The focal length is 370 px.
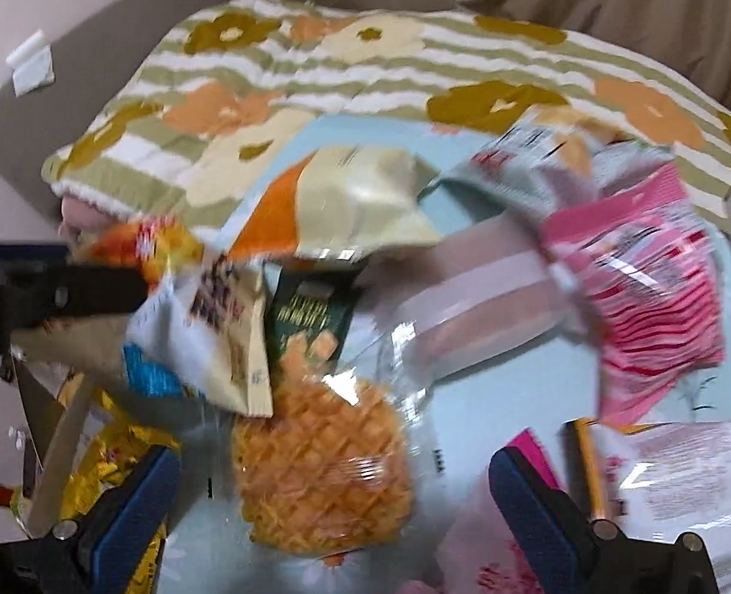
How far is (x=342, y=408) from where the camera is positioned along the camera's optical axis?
150mm

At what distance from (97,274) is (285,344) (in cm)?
10.9

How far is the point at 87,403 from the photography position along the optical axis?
0.544ft

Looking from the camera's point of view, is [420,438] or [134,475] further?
[420,438]

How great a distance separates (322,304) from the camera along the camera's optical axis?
0.200 meters

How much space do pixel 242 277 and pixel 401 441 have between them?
0.373 feet

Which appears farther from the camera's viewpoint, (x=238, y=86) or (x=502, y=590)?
(x=238, y=86)

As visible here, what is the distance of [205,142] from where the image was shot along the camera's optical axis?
63.2 cm

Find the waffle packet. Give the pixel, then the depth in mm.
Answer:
(319, 477), 139 mm

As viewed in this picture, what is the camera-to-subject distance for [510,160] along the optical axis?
0.168 m

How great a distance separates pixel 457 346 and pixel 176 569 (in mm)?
187

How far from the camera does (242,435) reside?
0.505 ft

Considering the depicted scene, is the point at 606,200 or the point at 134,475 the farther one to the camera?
the point at 606,200

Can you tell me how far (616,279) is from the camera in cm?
13.0

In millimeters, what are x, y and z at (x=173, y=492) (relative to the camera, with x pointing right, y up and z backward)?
(-56, -57, -86)

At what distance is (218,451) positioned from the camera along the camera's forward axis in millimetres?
172

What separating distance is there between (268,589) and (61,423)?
0.506 ft

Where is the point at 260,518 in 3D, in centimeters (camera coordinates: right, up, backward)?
(-4.7, -9.9, -14.0)
